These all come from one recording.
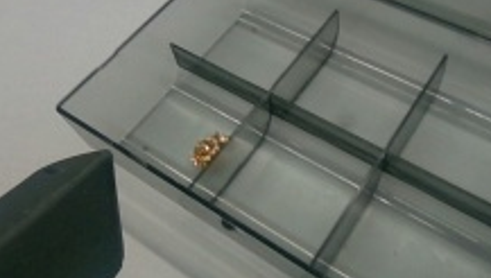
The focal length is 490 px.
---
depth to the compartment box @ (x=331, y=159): 221 mm
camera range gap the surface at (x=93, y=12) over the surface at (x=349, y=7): 61 mm
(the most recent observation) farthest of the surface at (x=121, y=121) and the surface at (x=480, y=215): the surface at (x=121, y=121)
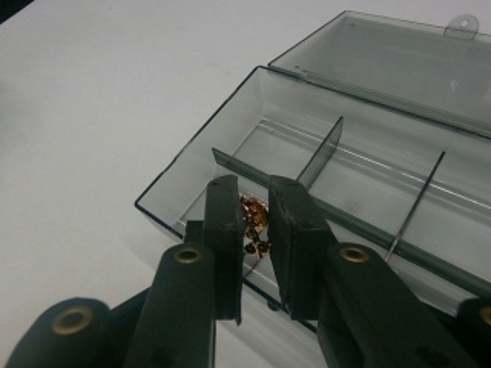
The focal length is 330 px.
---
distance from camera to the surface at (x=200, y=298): 56 mm
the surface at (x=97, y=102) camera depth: 302 mm
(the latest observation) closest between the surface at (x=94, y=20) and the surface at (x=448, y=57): the surface at (x=448, y=57)
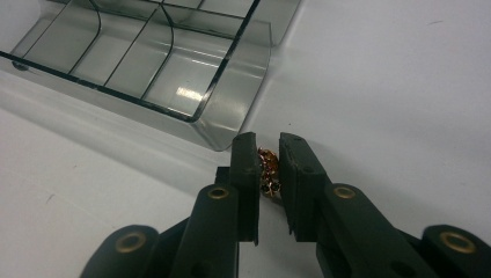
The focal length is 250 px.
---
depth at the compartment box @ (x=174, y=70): 144 mm
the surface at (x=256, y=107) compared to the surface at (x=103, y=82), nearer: the surface at (x=256, y=107)
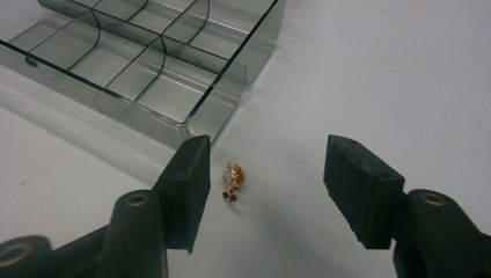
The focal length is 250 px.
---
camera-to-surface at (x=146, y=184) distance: 138 mm
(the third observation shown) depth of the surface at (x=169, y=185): 120 mm
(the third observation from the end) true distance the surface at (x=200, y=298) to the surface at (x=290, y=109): 210 mm
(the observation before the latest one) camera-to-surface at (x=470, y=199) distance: 97 mm
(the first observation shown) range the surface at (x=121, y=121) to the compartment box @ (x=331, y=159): 101 mm
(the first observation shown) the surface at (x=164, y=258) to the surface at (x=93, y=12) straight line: 164 mm
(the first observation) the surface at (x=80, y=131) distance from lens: 211 mm
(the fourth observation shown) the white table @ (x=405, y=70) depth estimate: 189 mm
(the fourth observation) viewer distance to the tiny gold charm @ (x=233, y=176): 135 mm
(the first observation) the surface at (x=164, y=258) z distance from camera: 216 mm
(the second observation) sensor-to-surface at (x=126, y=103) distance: 292 mm
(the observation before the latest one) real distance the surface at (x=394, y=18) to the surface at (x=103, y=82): 168 mm
